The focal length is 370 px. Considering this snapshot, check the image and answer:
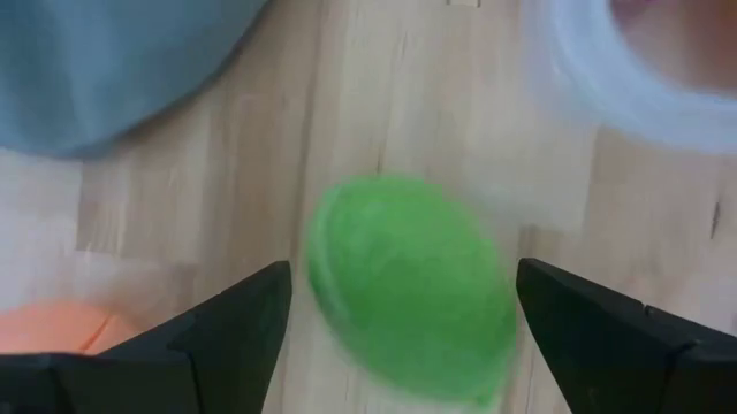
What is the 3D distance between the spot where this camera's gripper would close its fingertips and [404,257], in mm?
6

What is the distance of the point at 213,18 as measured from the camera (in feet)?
0.344

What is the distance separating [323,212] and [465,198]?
1.92 inches

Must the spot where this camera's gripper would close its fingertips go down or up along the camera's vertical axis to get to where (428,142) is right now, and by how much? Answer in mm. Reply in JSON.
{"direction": "up", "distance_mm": 41}

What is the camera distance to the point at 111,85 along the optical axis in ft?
0.343

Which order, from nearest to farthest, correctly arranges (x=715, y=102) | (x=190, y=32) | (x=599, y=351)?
(x=599, y=351), (x=190, y=32), (x=715, y=102)

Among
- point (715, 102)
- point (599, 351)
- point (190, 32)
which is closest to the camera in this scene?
point (599, 351)

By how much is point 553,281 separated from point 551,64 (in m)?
0.078

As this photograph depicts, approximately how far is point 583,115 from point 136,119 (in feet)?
0.473

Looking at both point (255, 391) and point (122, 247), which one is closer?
point (255, 391)

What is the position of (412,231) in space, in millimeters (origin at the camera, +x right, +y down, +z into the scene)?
(13, 7, 114)

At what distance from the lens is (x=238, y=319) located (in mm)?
73

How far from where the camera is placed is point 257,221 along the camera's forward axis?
130 mm

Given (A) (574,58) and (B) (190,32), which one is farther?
(A) (574,58)

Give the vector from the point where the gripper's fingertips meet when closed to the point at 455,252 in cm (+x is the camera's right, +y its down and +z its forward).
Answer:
(1.6, -0.5, 0.5)

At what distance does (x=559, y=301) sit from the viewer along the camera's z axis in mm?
86

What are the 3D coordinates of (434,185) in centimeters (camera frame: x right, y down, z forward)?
(2.2, -0.8, 12.8)

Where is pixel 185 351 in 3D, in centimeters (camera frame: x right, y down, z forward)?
(-2.9, 2.2, 5.9)

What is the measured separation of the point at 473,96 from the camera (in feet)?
0.415

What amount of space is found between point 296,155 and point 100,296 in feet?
0.282

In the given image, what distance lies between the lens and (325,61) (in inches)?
4.99

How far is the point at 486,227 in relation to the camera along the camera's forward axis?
12.8 cm

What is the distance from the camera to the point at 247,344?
3.01 inches

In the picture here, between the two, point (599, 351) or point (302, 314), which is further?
point (302, 314)

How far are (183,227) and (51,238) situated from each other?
0.048m

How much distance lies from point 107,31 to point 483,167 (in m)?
0.116

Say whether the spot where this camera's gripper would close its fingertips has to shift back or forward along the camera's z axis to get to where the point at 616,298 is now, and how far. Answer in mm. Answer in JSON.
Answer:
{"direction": "back", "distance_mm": 32}
